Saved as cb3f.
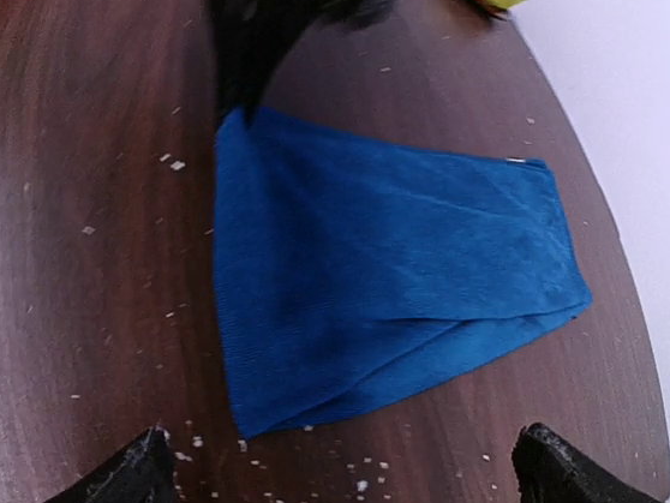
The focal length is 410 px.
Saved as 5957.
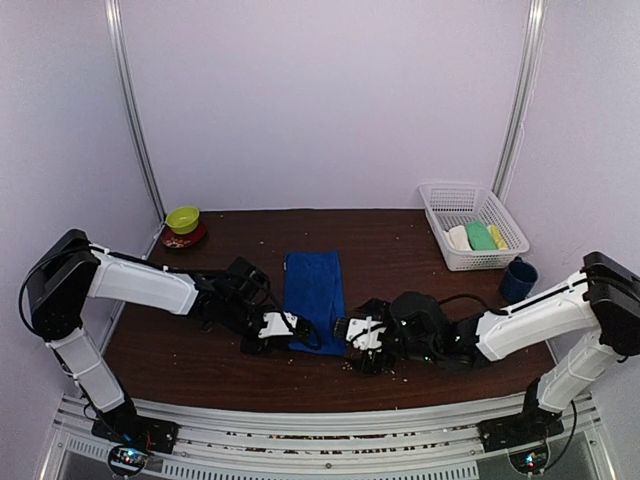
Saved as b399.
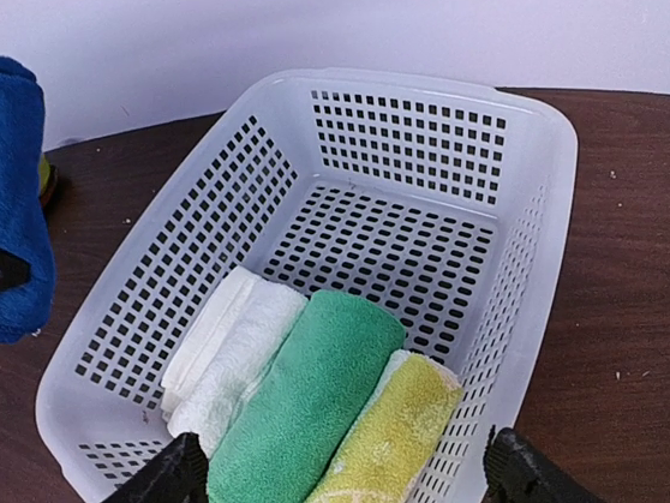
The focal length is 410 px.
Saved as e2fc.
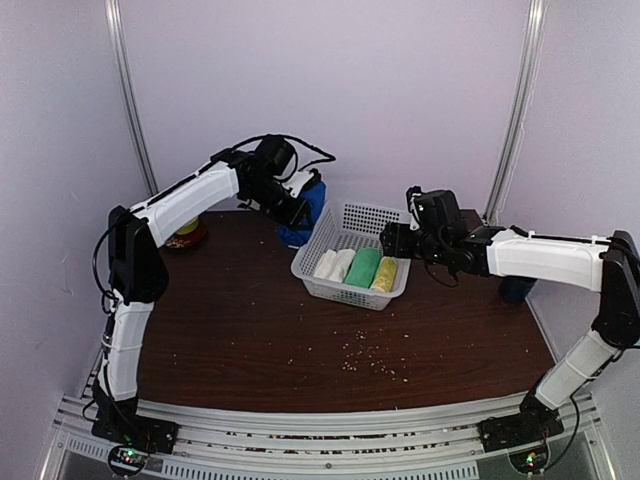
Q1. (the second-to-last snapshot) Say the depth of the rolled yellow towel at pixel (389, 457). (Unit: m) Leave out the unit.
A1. 0.190

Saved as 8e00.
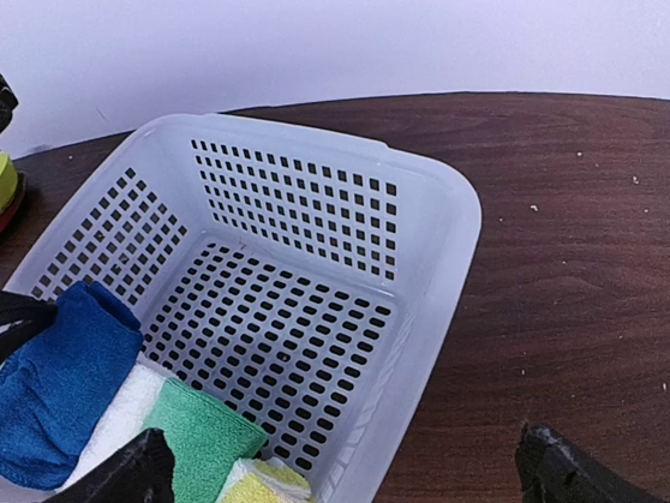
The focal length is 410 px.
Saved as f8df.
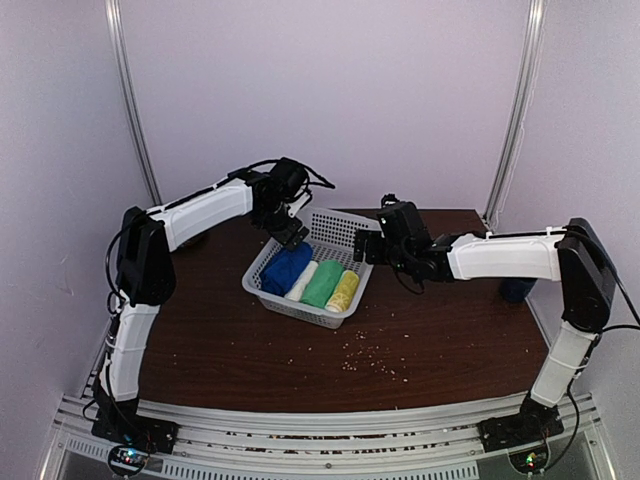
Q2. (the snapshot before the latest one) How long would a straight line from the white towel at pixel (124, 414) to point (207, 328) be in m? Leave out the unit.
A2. 0.098

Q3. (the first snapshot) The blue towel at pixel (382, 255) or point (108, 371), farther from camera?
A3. blue towel at pixel (382, 255)

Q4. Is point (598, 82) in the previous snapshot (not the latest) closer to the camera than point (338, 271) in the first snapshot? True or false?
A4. False

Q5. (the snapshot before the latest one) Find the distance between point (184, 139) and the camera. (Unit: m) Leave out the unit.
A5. 0.283

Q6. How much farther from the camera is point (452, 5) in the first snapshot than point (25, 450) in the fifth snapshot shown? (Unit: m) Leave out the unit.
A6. 0.262

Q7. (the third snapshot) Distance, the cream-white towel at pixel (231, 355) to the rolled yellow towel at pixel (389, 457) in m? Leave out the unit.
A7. 0.121

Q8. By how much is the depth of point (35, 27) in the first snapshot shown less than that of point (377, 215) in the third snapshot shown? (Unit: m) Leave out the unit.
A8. 0.199

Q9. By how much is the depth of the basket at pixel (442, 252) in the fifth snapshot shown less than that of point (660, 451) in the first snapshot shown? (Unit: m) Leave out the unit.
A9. 0.195

